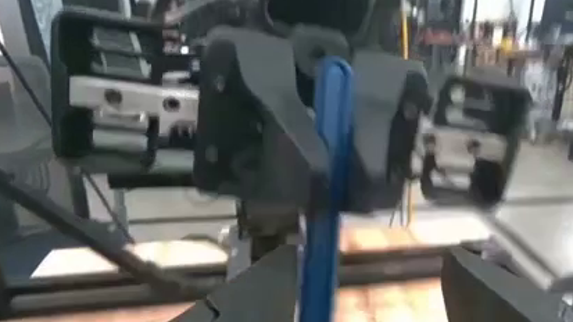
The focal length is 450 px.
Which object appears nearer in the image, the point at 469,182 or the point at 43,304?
the point at 469,182

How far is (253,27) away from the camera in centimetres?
19.3

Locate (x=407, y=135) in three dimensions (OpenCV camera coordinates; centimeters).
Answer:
(4.5, -0.9, 16.3)

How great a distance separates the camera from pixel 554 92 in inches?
181.75

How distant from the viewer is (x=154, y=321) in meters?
0.594

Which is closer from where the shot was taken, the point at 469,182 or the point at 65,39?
the point at 65,39

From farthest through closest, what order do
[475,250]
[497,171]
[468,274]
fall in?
[475,250], [497,171], [468,274]

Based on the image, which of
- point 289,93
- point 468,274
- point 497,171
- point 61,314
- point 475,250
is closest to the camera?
point 468,274

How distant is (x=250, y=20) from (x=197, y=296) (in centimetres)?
51.4

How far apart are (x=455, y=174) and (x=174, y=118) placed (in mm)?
121

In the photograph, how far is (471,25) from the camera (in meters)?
4.658

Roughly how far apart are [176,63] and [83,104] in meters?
0.037

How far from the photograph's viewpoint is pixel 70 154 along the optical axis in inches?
6.85

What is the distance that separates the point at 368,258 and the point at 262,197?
588 millimetres

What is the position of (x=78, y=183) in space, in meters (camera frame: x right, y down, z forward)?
(-0.724, 0.083, 1.664)

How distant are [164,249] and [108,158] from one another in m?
0.613

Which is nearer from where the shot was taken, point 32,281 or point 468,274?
point 468,274

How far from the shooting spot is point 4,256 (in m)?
0.629

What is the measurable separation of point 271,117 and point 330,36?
70mm

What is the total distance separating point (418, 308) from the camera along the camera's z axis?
1.947ft

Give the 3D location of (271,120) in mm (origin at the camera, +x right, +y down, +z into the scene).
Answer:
(-4, -12, 130)

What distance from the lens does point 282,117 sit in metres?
0.127

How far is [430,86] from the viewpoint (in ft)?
0.621
